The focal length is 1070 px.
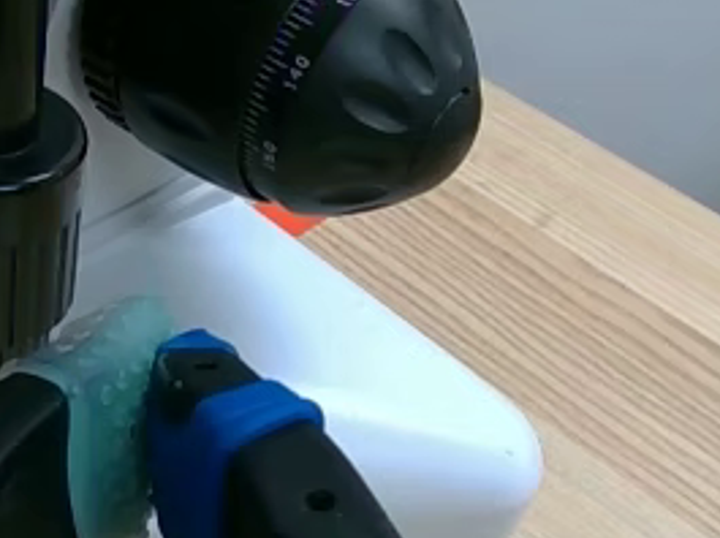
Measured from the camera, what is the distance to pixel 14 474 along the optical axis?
9.3cm

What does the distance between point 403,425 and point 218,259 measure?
0.183 feet

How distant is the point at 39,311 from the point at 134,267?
0.078 metres

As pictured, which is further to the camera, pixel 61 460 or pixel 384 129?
pixel 384 129

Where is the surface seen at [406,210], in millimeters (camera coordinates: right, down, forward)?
(15, -20, 380)

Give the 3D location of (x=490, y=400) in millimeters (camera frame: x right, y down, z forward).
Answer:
(30, 31, 253)

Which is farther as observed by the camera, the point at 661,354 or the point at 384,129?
the point at 661,354

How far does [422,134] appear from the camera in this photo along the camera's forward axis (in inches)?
7.27

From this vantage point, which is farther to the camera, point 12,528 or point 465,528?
point 465,528

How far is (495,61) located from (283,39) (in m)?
1.163

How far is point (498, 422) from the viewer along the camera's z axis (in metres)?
0.248

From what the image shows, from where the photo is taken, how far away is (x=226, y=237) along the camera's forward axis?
24.8 cm

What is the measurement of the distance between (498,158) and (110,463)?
32.3 centimetres

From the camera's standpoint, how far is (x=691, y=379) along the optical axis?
0.347 m

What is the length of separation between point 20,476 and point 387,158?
103 mm

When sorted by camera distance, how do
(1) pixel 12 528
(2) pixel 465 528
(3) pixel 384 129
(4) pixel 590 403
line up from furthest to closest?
(4) pixel 590 403
(2) pixel 465 528
(3) pixel 384 129
(1) pixel 12 528

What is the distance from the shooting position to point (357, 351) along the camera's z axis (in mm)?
243

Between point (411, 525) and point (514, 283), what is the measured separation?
0.144 metres

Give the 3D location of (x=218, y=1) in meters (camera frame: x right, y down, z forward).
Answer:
(-0.023, -0.043, 0.176)

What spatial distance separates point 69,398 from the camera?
0.104m

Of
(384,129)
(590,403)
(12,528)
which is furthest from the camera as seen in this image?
(590,403)

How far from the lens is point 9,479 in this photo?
91mm

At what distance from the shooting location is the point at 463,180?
0.402 metres
